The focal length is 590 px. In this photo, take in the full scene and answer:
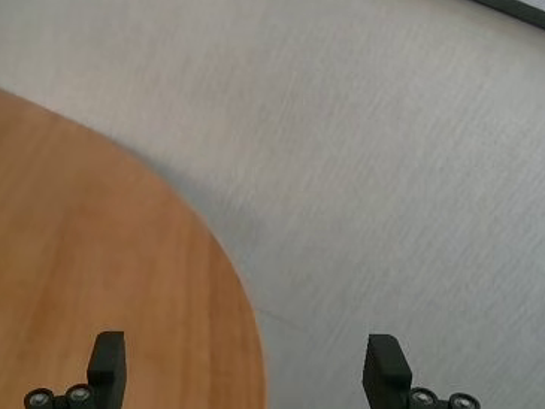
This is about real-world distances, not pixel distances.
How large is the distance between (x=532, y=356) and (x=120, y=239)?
41.8 centimetres

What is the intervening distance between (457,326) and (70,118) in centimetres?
43.5

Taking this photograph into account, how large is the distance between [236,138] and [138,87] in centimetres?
10.6

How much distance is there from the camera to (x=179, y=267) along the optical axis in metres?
0.435

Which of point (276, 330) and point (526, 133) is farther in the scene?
point (276, 330)

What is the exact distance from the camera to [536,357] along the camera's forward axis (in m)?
0.600

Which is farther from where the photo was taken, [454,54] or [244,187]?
[244,187]

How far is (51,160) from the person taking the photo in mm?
493

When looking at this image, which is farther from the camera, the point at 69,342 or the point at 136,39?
the point at 136,39

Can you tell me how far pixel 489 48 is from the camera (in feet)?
1.612

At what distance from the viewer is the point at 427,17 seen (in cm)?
48.8

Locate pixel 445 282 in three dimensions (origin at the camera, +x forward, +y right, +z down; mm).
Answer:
(583, 163, 75)

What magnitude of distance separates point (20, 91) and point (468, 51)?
0.420 m

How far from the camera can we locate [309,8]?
49.9 centimetres

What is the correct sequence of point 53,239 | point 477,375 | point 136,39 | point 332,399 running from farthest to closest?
point 332,399 → point 477,375 → point 136,39 → point 53,239

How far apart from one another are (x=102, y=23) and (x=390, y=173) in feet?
0.982

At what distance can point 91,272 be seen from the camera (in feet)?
1.278

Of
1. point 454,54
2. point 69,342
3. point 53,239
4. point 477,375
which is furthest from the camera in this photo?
point 477,375

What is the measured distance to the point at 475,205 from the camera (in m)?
0.547

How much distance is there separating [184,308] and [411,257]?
263 millimetres

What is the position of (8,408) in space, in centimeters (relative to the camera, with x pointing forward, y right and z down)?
(27.9, -13.0, 10.1)

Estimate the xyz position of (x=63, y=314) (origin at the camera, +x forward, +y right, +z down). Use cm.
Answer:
(34.7, -12.7, 6.7)

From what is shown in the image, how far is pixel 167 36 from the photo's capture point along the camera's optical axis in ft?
1.729
